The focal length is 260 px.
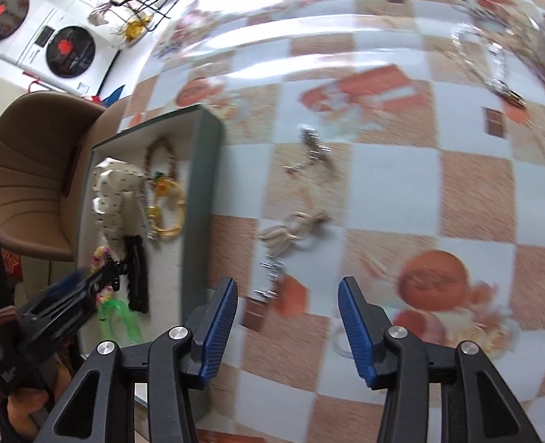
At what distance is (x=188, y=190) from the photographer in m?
0.188

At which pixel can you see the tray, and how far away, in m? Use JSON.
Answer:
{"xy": [200, 193], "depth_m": 0.202}

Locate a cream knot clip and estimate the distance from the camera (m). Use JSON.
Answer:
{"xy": [289, 231], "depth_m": 0.184}

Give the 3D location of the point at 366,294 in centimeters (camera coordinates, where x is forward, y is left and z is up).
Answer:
(15.9, -6.3, -4.9)

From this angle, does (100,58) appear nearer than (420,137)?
No

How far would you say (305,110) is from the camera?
0.645ft

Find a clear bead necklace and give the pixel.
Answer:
[484, 57]

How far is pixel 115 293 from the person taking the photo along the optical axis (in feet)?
0.844

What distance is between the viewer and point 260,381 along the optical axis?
179 millimetres

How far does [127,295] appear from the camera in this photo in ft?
0.807

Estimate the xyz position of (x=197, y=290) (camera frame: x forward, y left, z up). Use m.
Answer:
(0.196, 0.061, -0.055)

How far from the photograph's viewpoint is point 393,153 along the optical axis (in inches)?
6.45

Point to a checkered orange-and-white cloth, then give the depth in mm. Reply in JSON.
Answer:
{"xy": [397, 185], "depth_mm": 160}

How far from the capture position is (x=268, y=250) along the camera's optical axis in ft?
0.627

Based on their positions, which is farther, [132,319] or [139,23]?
[139,23]

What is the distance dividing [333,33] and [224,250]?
23.1cm

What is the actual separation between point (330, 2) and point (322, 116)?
0.163 metres

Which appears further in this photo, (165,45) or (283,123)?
(165,45)

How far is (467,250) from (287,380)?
162 millimetres

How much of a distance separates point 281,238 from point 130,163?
0.214 m

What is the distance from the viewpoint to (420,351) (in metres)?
0.061
